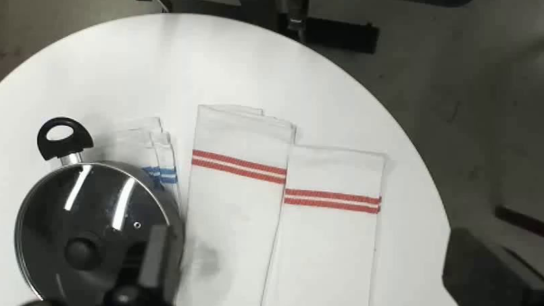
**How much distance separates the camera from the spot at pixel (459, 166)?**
147.7 centimeters from the camera.

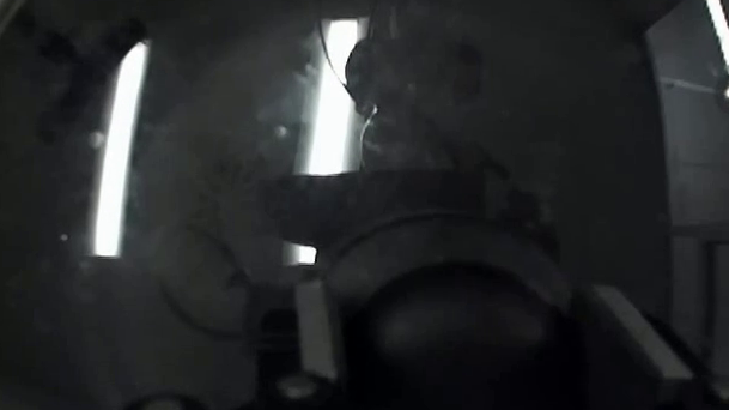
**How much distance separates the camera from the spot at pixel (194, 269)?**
22.2 centimeters from the camera.

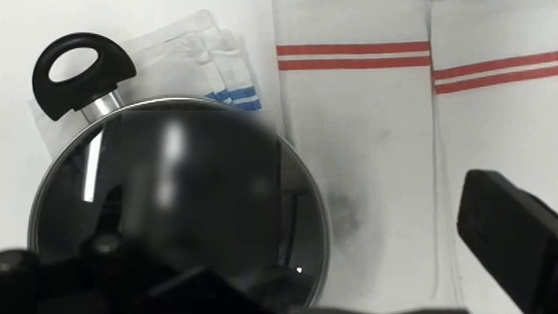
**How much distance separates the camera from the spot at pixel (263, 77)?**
53.9 centimeters from the camera.

